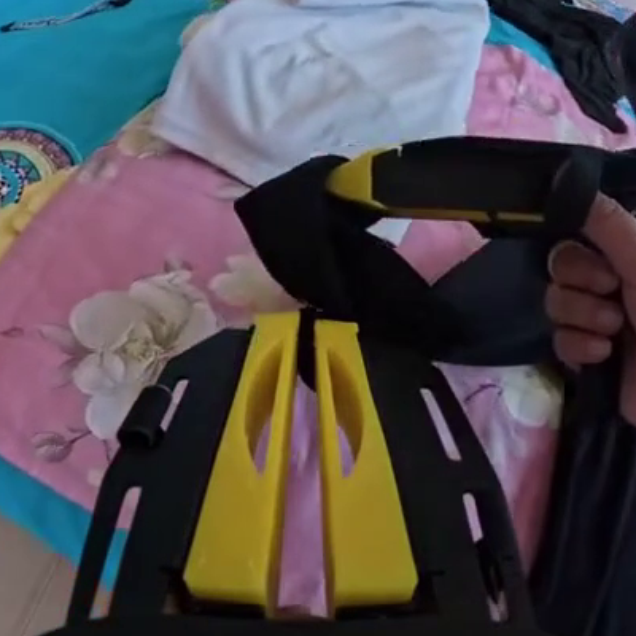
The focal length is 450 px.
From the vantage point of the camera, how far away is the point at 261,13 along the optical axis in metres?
0.43

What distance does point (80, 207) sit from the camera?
42.3 cm

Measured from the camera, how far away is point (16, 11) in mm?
589

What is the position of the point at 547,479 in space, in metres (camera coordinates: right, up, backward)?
(0.230, -0.161, -0.398)

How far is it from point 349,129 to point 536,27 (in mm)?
849

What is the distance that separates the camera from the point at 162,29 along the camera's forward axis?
63.5cm

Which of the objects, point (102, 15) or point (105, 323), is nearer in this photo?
point (105, 323)

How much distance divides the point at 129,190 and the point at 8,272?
152 millimetres

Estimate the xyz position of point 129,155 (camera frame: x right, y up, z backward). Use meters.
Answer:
(-0.215, 0.186, -0.467)

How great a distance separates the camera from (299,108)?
43.9cm

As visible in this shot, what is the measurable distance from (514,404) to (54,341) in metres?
0.44

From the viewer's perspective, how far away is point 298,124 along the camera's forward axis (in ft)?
1.45

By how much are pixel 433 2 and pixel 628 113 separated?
2.163 ft

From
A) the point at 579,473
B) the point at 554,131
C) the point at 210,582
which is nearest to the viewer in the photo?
the point at 210,582

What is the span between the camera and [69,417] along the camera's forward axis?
1.105 feet

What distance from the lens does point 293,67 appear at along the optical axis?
434mm

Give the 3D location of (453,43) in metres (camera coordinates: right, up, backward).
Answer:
(0.171, 0.345, -0.489)

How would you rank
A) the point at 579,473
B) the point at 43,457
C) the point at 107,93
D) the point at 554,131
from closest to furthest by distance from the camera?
1. the point at 43,457
2. the point at 579,473
3. the point at 107,93
4. the point at 554,131

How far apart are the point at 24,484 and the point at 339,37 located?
56.8 cm

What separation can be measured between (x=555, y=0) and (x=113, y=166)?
4.448ft

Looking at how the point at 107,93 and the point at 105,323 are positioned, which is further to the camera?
the point at 107,93

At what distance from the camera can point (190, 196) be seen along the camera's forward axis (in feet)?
1.48
